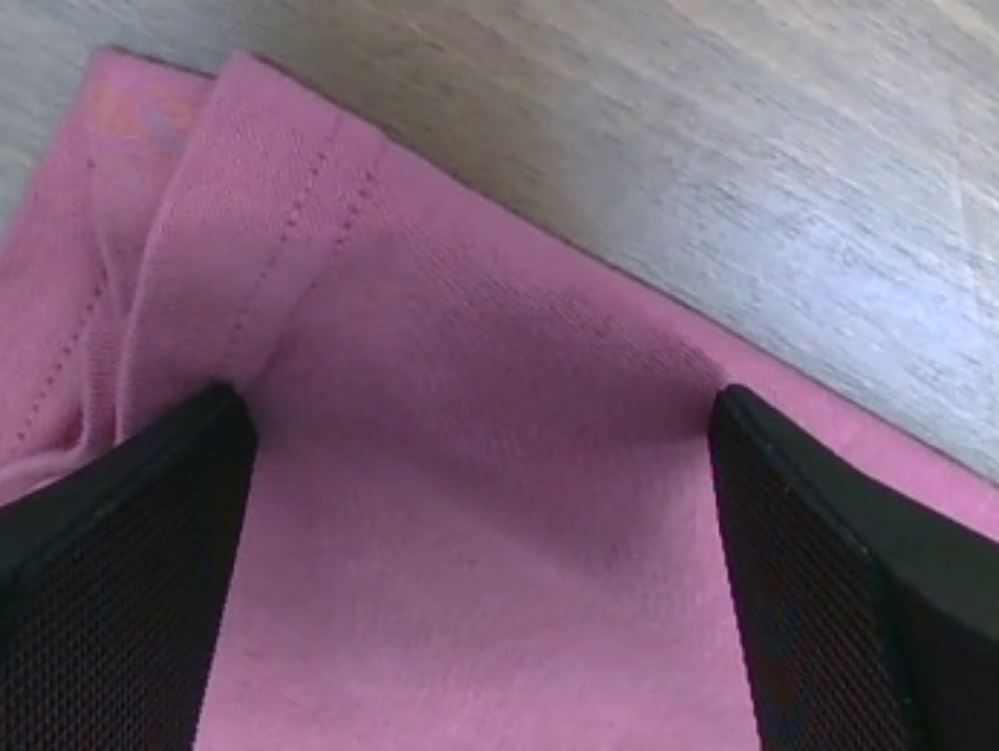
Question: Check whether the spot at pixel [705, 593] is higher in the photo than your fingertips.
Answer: No.

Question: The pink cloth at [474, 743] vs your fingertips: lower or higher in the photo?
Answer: The pink cloth at [474, 743] is lower in the photo.

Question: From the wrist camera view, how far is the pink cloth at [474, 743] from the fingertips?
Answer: 5.9 cm in a straight line.

